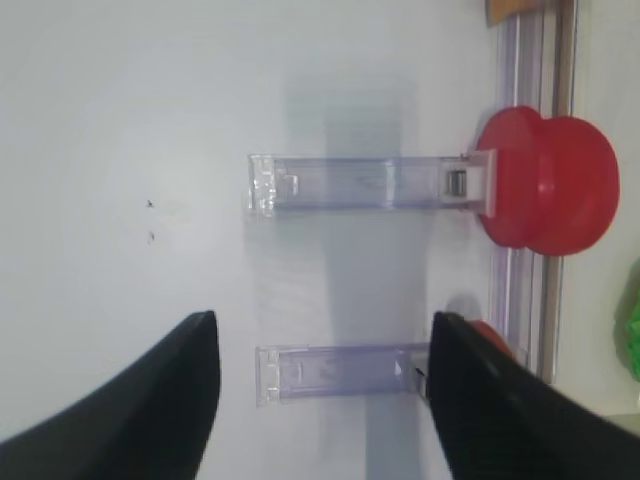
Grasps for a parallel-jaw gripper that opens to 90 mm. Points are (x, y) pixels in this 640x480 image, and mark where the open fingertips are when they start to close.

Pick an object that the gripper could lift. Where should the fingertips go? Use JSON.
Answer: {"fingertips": [[460, 206], [567, 147]]}

